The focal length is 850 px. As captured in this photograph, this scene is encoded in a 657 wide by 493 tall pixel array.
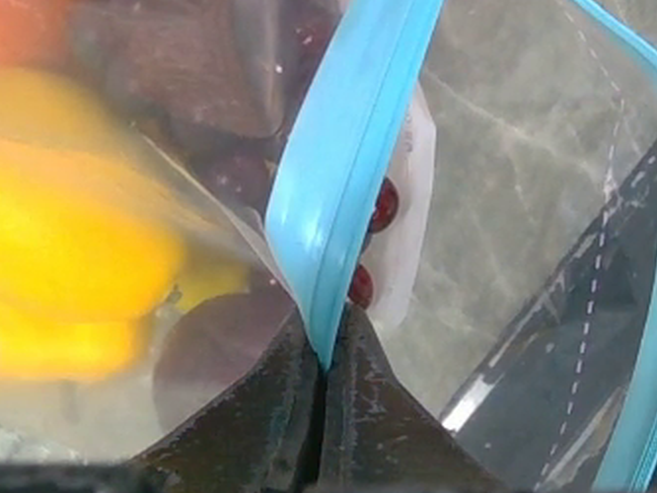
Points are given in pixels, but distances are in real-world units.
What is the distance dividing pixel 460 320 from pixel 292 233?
11.23 inches

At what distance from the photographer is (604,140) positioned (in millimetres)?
385

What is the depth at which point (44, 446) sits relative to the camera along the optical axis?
358 millimetres

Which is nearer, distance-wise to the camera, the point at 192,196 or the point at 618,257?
the point at 192,196

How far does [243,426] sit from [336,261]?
1.12 inches

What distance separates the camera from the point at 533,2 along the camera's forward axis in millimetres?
367

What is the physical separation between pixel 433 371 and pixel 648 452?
0.189 meters

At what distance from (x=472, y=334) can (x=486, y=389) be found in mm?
28

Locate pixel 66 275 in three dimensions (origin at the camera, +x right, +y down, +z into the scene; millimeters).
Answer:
(-72, 8, 239)

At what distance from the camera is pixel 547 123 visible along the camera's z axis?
14.89 inches

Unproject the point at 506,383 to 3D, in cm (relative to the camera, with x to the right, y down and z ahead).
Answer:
(8.3, 6.4, 39.6)

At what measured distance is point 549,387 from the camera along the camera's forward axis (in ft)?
1.314

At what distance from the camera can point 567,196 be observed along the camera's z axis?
38.6 cm

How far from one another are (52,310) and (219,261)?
49 millimetres

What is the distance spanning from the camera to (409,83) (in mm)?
114

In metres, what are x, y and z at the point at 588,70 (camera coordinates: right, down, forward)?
(0.118, -0.080, 0.378)

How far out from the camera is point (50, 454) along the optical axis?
36.0cm

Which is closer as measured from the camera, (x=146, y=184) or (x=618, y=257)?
(x=146, y=184)

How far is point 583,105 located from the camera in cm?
38.0

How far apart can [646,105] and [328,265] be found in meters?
0.320
